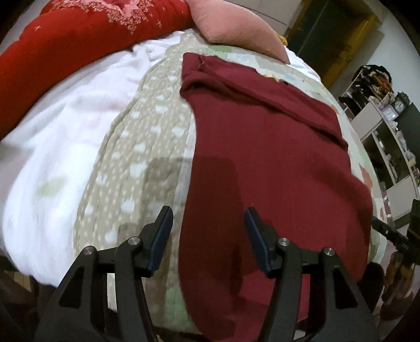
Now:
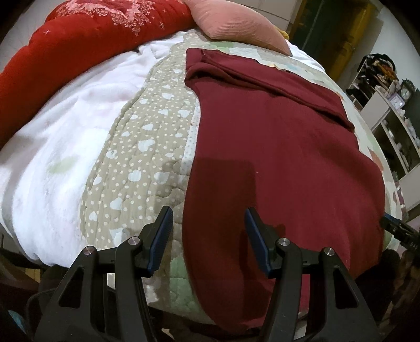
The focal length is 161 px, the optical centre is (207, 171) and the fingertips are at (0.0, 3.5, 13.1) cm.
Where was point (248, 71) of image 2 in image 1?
[246, 83]
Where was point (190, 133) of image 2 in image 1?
[185, 157]
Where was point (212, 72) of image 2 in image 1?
[209, 83]
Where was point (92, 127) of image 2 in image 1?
[81, 142]
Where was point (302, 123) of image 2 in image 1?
[298, 144]
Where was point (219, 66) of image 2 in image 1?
[216, 78]
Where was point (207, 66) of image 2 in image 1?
[204, 77]
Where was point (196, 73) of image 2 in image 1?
[193, 84]
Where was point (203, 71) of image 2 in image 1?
[200, 82]
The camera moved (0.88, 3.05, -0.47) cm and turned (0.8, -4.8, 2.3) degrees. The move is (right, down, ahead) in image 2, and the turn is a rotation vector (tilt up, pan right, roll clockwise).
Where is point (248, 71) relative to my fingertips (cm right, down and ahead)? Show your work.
In image 1: (246, 83)
Lens distortion: too large to triangulate
Depth by eye ≈ 25.3 cm
Right of the camera ≈ 7.6 cm
Down from the camera ≈ -18.6 cm
Offset = (right, down, depth) - fingertips = (7.6, -18.6, 25.3) - (0.0, 3.5, 13.1) = (7.6, -22.1, 12.2) cm
Is that point where the fingertips would close? no
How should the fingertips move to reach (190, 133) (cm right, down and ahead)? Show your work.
In image 1: (185, 157)
Lens distortion: small
Corrected for the turn = (185, 157) rotated by (-0.8, 4.8, -2.3) degrees = (198, 160)
Disparity in y = 160 - 133 = 27 px
Pixels from centre = 160 - 171 = -11 px
Depth = (focal length · move down - pixels from centre · move ahead) / disparity = (161 · 3.05 - (-11) · (-0.47)) / 27 = (491.05 - 5.17) / 27 = 485.88 / 27 = 18.0 cm
Right of the camera ≈ -2.0 cm
Down from the camera ≈ -4.4 cm
Offset = (right, down, depth) - fingertips = (-2.0, -4.4, 18.0) - (0.0, 3.5, 13.1) = (-2.0, -7.9, 4.9) cm
Is that point where the fingertips would close? no
